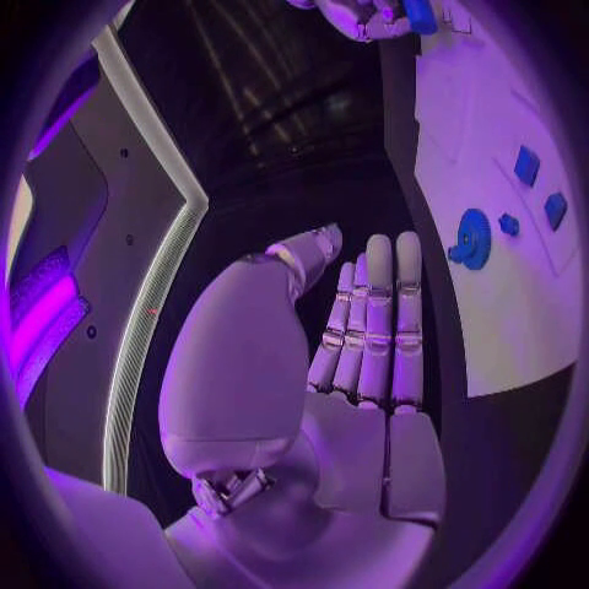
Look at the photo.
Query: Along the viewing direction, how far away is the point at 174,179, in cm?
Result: About 133.9 cm
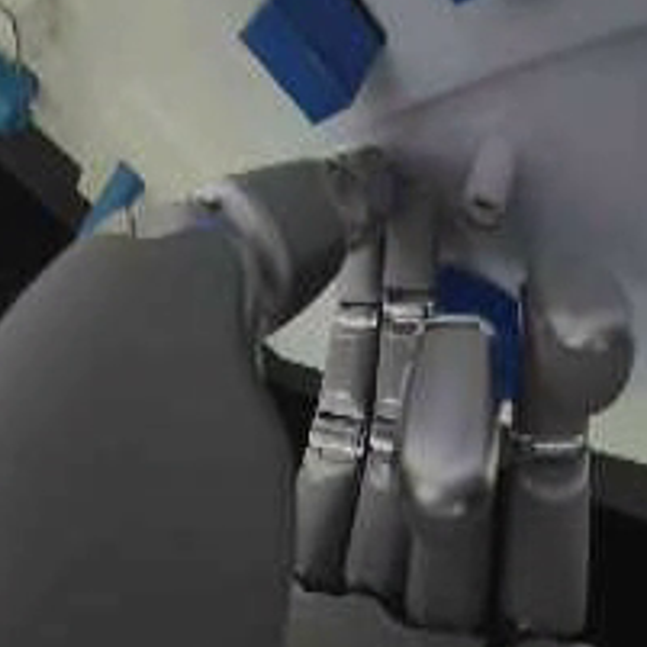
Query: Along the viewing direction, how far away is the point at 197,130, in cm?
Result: About 15.3 cm
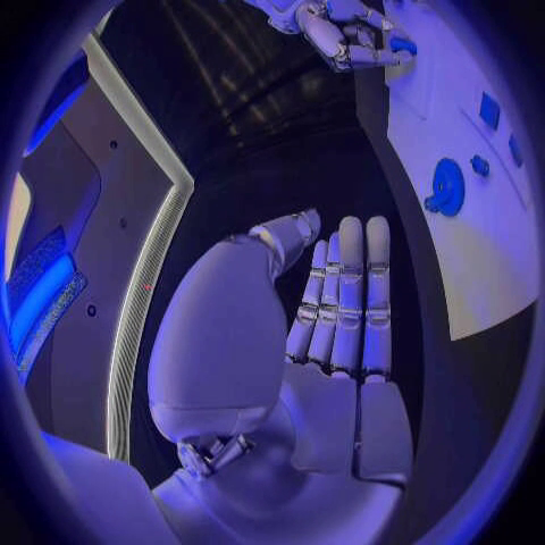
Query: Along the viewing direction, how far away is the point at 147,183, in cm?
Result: About 122.5 cm
